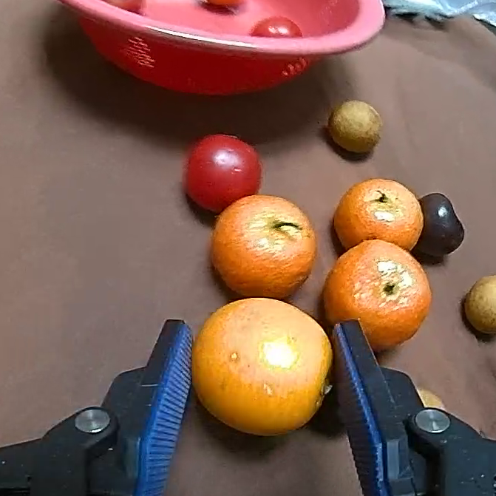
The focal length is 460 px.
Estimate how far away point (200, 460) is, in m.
0.13
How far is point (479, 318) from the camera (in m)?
0.19
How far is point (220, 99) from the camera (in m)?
0.24
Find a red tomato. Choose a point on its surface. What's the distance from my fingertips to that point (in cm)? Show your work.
Where the fingertips would meet: at (259, 336), depth ≈ 13.1 cm
Red tomato: at (222, 171), depth ≈ 17.6 cm
Ahead = object depth − fingertip depth = 17.6 − 13.1 = 4.5 cm
Right of the fingertips ≈ -1.4 cm
Down from the fingertips ≈ -5.3 cm
Straight-line distance = √(ahead² + right² + down²) = √(4.5² + (-1.4)² + (-5.3)²) = 7.1 cm
